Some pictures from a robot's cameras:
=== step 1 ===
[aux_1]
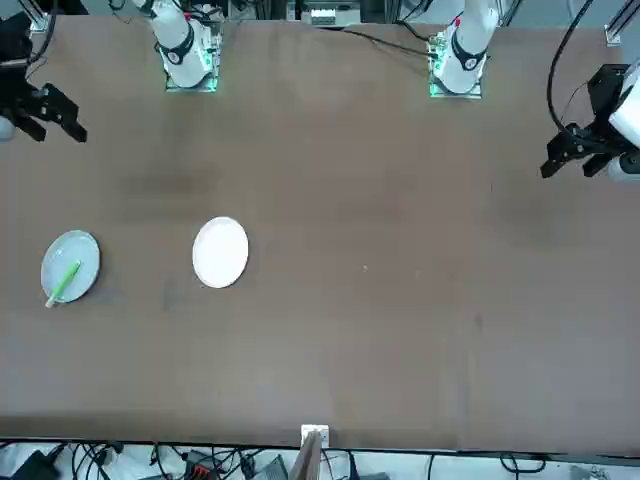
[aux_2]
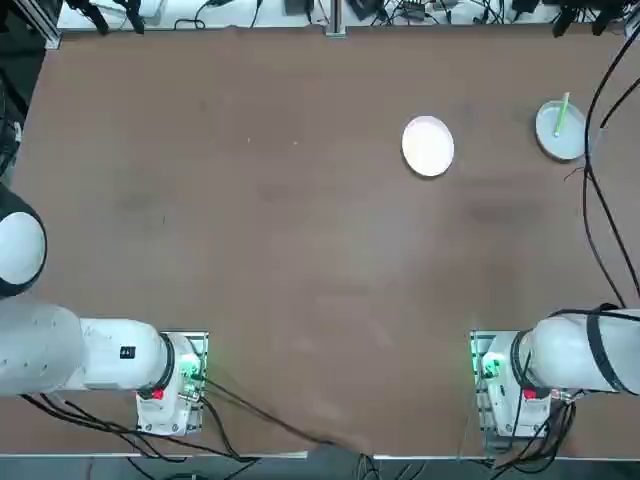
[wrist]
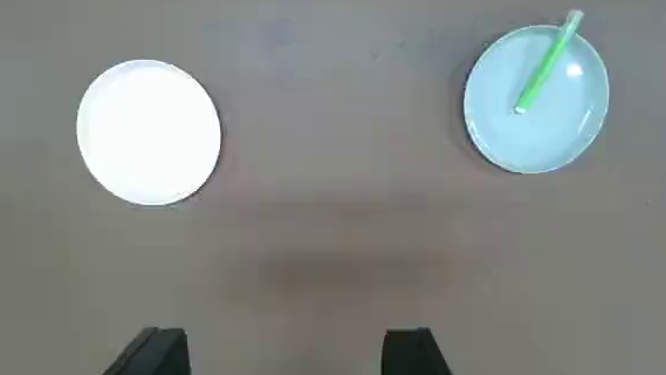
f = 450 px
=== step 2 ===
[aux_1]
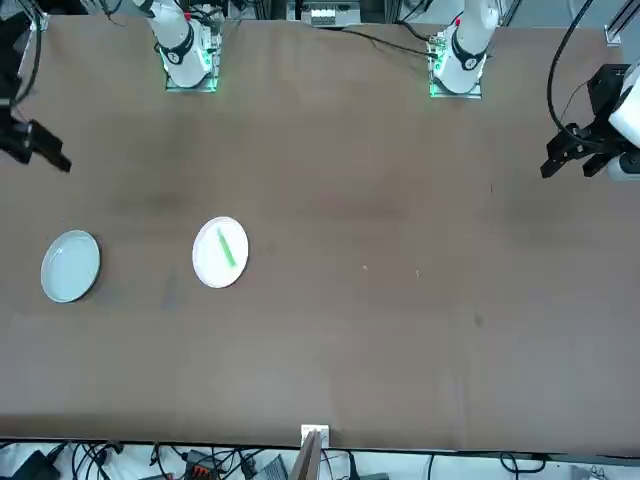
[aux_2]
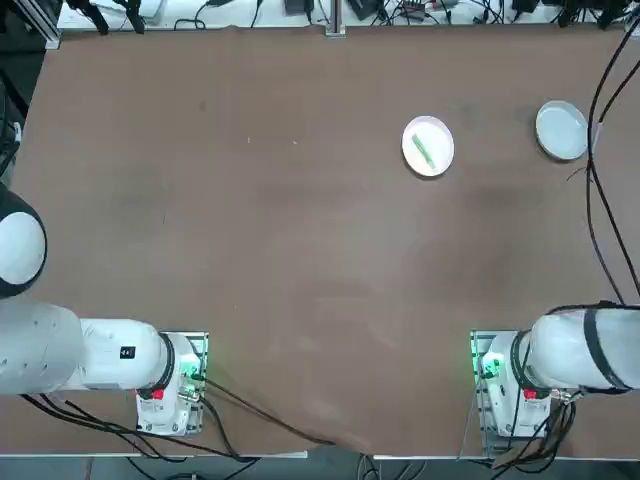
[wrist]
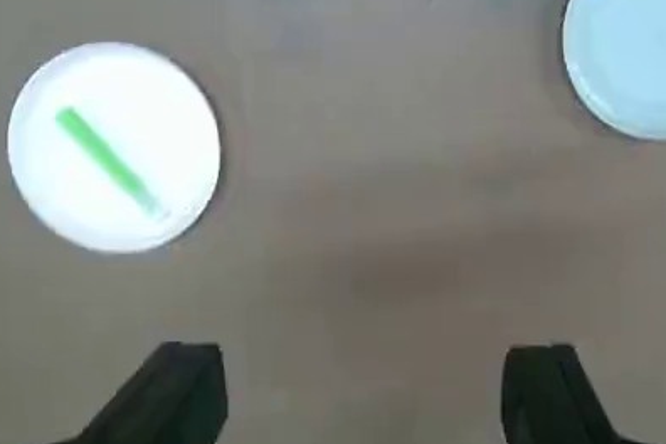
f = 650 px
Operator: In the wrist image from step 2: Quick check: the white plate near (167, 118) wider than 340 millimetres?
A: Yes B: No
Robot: B
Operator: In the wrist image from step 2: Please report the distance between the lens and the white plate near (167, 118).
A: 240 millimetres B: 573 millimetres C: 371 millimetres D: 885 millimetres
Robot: B
